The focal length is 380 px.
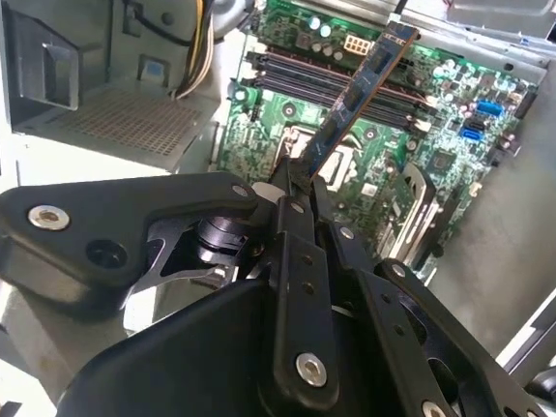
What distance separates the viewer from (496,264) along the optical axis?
31.7 cm

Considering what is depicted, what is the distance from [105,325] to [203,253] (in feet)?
0.134

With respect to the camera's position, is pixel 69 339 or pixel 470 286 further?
pixel 470 286

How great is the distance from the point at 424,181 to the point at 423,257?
5.09 inches

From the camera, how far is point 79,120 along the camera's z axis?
0.758 feet

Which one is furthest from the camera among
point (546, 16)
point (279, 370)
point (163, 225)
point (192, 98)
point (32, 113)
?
point (192, 98)

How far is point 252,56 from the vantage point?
0.963 feet

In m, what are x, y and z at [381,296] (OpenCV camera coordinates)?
(0.025, 0.021, 0.091)

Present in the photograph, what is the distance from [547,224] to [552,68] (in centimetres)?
13.3

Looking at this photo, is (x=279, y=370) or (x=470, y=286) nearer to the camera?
(x=279, y=370)

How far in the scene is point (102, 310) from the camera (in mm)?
67

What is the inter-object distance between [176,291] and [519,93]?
0.334 metres

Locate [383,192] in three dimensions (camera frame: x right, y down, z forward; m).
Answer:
(0.099, -0.015, 0.355)

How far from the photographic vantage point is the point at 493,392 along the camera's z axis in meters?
0.081

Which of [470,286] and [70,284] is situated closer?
[70,284]

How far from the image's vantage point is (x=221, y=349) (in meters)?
0.068

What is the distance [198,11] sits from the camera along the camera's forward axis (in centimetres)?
29.5

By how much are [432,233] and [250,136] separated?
7.95 inches

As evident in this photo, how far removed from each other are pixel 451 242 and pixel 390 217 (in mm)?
105

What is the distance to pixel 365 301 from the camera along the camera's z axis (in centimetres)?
8.8

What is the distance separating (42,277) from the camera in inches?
2.53

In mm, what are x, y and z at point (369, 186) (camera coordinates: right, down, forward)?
(88, -21, 363)

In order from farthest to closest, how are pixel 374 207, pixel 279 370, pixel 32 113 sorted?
pixel 374 207 → pixel 32 113 → pixel 279 370
